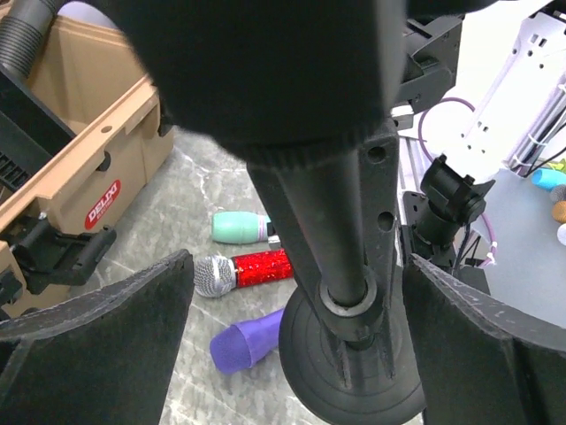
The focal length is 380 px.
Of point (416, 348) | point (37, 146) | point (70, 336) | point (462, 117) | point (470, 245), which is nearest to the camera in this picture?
point (70, 336)

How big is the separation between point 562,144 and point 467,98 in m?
0.216

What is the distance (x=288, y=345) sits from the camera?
0.249m

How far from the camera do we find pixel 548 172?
737 mm

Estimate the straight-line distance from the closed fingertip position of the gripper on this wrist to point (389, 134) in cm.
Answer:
6.3

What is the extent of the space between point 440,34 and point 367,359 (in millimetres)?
207

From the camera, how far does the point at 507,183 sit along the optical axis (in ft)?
2.454

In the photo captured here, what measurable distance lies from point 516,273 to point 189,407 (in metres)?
0.508

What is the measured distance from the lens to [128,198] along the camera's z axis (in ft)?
1.770

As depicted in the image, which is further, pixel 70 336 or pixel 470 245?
pixel 470 245

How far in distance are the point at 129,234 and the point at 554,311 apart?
2.030 feet

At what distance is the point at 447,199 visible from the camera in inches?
19.88

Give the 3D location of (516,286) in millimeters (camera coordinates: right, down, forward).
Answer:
(359, 113, 554)

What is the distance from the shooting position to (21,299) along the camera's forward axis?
34.4 centimetres

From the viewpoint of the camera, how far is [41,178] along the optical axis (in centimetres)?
33.8

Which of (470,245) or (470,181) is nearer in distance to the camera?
(470,181)

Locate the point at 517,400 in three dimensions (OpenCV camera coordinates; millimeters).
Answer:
(41, 33, 63)

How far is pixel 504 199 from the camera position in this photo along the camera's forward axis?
0.707m

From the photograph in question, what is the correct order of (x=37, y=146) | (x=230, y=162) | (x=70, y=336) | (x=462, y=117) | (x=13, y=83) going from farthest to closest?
(x=462, y=117) > (x=230, y=162) > (x=37, y=146) > (x=13, y=83) > (x=70, y=336)

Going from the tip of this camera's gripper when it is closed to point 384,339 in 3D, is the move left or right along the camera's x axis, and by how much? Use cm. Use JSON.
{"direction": "right", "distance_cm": 4.3}

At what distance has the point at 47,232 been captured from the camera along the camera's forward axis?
0.333 meters

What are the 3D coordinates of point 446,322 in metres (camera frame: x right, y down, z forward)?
(0.043, 0.029, 0.097)

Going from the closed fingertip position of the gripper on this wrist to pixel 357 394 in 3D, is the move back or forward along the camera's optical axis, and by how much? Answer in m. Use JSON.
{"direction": "forward", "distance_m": 0.071}

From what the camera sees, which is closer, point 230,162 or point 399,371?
point 399,371

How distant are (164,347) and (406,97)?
0.208m

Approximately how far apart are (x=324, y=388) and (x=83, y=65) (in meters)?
0.586

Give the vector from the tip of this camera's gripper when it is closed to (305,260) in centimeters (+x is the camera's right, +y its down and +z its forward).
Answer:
(0.5, 0.4, 3.1)
